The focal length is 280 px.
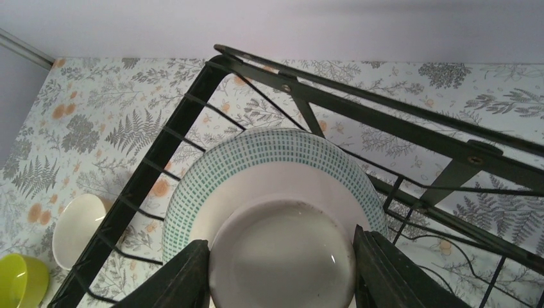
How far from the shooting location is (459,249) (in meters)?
0.29

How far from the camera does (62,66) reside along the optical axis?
708 millimetres

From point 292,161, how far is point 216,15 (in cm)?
36.8

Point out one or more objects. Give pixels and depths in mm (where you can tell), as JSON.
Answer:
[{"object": "green bowl", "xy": [22, 282]}, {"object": "mint-green bowl", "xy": [276, 167], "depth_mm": 104}]

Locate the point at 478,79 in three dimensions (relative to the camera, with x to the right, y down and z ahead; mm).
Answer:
(257, -95, 340)

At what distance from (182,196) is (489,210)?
33.1cm

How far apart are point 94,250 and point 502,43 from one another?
43.4cm

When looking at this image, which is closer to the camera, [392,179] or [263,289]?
[263,289]

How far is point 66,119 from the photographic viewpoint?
630 millimetres

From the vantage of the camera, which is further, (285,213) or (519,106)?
(519,106)

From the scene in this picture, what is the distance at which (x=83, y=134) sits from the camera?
59.1 cm

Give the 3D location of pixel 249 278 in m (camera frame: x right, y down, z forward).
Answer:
(-0.007, 0.039, 0.088)

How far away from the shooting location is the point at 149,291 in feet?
0.19

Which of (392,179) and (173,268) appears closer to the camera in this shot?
(173,268)

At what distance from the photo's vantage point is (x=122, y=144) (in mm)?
536

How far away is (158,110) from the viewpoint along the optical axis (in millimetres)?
530

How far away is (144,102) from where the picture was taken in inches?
21.69
